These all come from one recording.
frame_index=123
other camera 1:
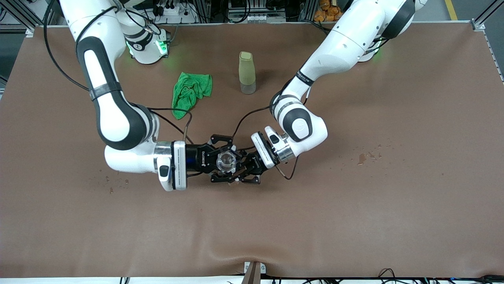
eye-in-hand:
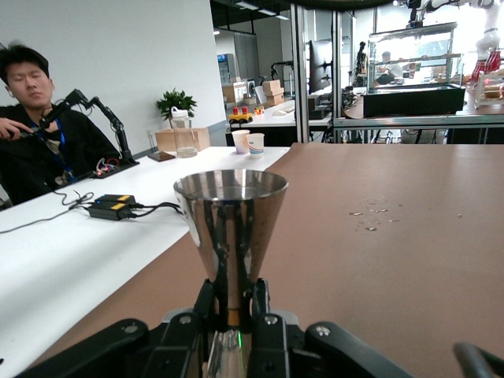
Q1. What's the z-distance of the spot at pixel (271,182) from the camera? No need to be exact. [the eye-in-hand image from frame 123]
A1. around 141 mm

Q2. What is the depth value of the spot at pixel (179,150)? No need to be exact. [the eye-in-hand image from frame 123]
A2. around 1312 mm

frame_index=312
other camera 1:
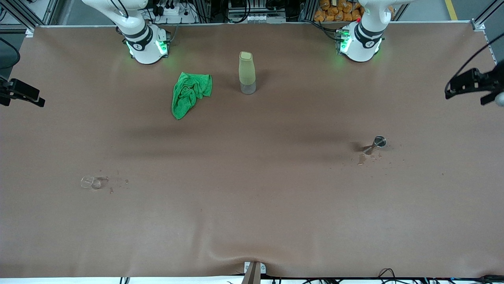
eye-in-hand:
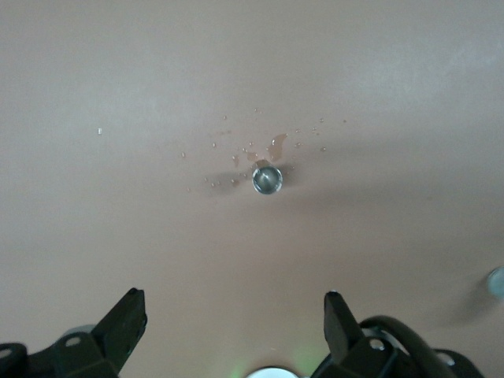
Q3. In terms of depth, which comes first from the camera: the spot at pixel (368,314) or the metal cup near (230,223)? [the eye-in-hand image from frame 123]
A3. the metal cup near (230,223)

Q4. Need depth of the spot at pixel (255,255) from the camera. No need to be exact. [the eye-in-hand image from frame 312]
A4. around 645 mm

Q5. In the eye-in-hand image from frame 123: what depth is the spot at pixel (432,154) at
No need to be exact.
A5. around 980 mm

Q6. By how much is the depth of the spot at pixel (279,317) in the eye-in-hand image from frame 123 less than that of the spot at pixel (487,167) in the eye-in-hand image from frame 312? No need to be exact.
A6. 515 mm

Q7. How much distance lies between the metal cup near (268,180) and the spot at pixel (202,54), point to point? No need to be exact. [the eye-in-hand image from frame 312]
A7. around 269 mm

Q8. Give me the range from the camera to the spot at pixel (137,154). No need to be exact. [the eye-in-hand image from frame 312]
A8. around 586 mm

